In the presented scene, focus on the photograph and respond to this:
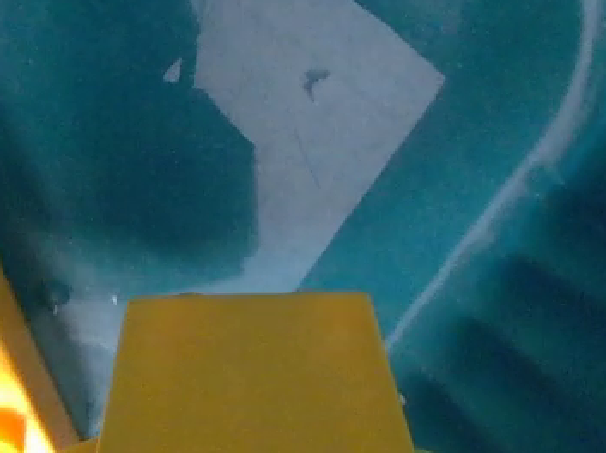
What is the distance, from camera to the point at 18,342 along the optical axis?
10.4 centimetres

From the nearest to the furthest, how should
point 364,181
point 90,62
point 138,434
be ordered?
point 138,434 < point 90,62 < point 364,181

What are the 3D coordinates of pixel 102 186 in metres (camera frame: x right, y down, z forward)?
(-0.034, -0.007, 0.110)

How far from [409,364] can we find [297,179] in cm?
4.8

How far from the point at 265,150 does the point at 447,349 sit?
56mm

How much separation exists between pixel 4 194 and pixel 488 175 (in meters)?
0.089

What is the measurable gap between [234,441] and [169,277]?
57mm

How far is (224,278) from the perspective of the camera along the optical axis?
124mm

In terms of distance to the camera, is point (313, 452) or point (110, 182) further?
point (110, 182)

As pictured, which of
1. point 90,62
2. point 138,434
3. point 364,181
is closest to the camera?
point 138,434

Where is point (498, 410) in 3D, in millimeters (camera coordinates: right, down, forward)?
(36, 34, 125)

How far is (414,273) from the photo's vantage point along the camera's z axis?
13.6 cm

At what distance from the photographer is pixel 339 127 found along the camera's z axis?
12.0 centimetres

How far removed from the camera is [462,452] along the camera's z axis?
12.6cm

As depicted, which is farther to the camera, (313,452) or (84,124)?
(84,124)

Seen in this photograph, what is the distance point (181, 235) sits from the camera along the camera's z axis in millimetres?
118

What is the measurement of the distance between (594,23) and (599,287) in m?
0.048

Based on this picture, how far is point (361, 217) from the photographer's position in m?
0.128

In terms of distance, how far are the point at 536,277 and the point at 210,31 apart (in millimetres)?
76

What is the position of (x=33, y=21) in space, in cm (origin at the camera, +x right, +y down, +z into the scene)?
(-4.1, -3.1, 9.8)

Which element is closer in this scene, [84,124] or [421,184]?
[84,124]

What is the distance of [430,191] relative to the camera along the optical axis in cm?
13.0

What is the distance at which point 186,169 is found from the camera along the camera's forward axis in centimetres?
11.4
